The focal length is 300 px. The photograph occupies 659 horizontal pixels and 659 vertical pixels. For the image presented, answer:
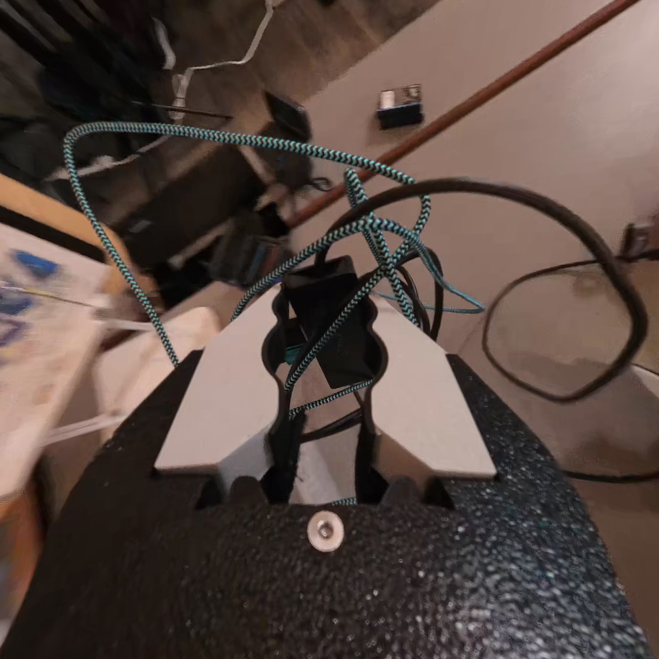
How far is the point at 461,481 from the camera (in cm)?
6.3

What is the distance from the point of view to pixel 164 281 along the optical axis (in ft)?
1.657

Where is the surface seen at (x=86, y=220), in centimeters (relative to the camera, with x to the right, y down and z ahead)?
(-21.7, -9.8, 26.2)

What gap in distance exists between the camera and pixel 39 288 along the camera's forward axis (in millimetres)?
252

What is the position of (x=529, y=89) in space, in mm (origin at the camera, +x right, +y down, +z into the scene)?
(244, -294, 370)

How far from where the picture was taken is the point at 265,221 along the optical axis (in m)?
0.441

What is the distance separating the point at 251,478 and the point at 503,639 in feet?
0.145

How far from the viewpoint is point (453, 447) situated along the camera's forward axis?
0.068 meters

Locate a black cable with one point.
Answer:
(602, 256)

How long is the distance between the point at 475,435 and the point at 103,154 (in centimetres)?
213.3

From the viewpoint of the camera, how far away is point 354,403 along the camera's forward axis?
0.373 m

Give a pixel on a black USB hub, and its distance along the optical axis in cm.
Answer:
(350,347), 14.7 cm

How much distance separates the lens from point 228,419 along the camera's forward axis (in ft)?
0.239

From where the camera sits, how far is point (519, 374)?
33.3 cm

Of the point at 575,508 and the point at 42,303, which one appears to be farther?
the point at 42,303

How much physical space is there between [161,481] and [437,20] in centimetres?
61.0

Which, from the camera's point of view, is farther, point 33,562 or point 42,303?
point 33,562

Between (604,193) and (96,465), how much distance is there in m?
0.476

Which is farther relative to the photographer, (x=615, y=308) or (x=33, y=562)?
(x=33, y=562)
